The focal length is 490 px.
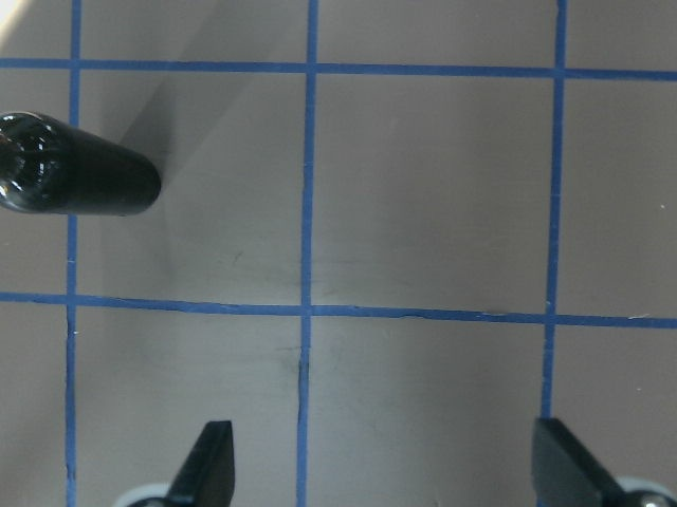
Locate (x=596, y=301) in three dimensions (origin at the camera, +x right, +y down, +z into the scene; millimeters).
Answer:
(247, 48, 478)

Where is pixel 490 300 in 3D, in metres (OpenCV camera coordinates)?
(0.145, 0.047, 0.482)

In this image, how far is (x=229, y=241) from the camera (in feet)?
1.614

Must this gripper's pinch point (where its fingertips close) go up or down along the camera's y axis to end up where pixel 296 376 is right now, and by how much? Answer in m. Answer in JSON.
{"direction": "down", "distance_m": 0.067}

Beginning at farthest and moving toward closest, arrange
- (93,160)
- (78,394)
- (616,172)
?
(78,394) → (616,172) → (93,160)

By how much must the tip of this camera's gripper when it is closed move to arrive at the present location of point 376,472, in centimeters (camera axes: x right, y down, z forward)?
(2.1, 16.4, 33.2)

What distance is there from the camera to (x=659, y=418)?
18.83 inches

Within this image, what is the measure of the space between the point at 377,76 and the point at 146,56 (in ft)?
0.760

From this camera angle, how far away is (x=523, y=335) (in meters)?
0.482

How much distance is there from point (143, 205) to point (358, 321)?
0.784ft

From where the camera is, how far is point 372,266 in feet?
1.596

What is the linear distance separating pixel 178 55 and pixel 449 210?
0.311 metres

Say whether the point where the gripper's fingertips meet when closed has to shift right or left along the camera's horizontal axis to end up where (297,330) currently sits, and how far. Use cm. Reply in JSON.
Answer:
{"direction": "left", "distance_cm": 5.7}

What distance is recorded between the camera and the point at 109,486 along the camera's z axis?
0.505m

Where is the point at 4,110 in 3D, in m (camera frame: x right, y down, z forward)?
(-0.346, -0.146, 0.497)

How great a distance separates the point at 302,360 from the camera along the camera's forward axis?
0.492 metres

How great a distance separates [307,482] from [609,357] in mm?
325

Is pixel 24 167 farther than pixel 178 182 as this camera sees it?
No

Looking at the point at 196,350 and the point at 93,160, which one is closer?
the point at 93,160

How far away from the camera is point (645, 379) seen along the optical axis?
478 millimetres

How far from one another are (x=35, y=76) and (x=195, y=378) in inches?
13.69

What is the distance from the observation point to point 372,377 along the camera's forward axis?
49.0 cm

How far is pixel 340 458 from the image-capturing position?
0.494 m

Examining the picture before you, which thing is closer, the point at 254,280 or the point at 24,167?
the point at 24,167

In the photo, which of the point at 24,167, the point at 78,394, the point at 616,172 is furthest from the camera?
the point at 78,394

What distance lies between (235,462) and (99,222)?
28.1 centimetres

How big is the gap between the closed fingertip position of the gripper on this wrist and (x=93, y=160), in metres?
0.321
